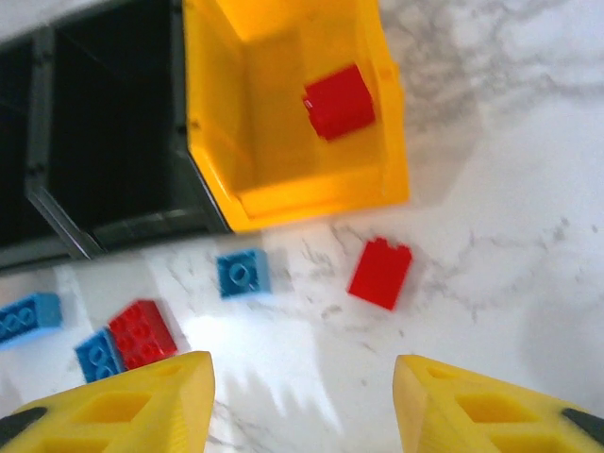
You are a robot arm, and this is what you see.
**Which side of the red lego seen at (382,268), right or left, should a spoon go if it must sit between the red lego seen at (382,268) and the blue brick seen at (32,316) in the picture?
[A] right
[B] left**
B

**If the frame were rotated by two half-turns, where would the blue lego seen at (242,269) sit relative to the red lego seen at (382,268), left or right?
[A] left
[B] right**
A

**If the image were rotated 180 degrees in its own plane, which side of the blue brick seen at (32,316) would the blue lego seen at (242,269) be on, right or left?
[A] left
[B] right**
A

